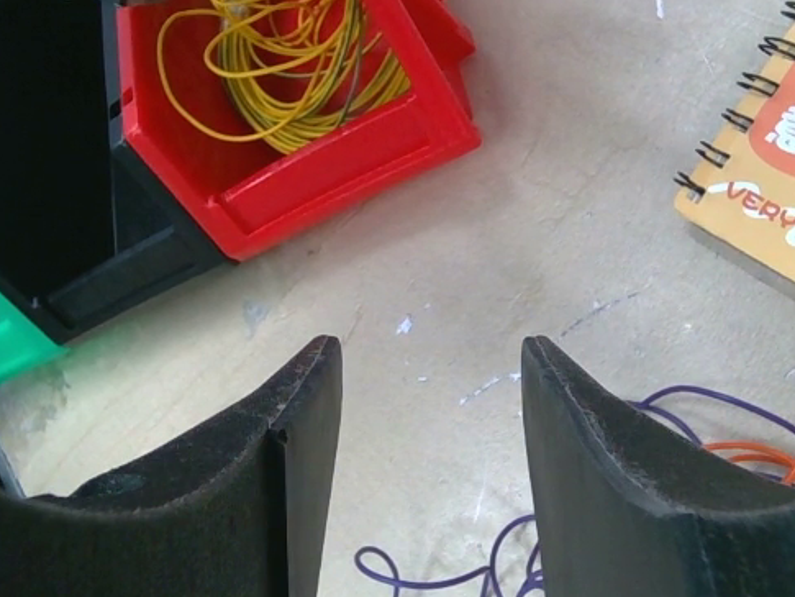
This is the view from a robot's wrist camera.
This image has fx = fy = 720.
[request] Hit the black bin near (x=79, y=233) from its left side, as seen in the image: would it move toward the picture's middle?
[reply] Yes.
[request] If the red bin near (x=253, y=192) is the target, which direction of camera turn would worsen the aim, left or right?
[reply] Right.
